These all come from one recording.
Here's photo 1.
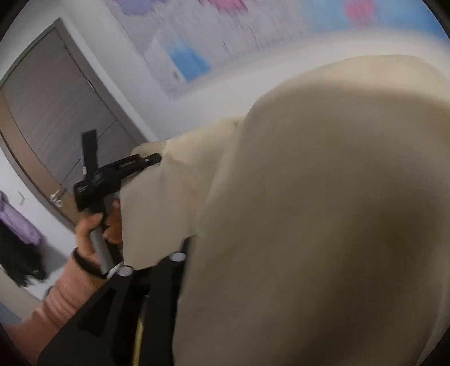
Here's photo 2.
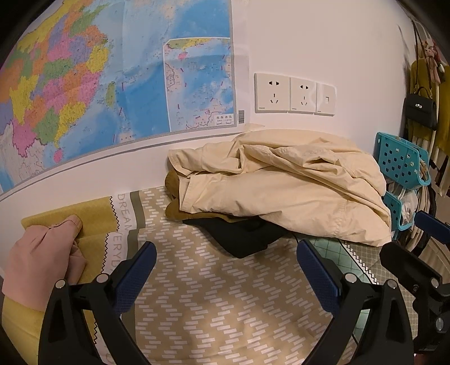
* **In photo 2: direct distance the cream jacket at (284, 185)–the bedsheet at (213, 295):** 20 cm
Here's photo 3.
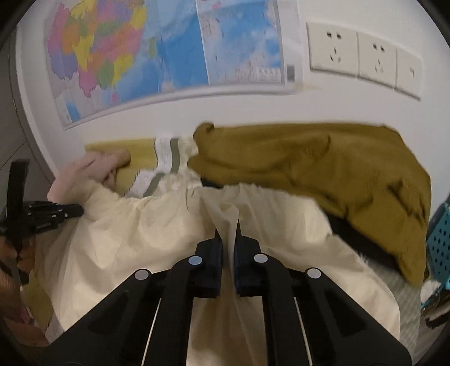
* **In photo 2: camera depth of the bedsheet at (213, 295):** 21 cm
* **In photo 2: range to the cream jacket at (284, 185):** 27 cm
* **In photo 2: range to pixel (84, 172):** 29 cm
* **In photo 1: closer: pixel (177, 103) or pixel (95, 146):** pixel (95, 146)
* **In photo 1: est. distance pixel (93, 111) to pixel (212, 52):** 105 cm
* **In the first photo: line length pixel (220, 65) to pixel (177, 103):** 26 cm
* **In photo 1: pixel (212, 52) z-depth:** 21 cm
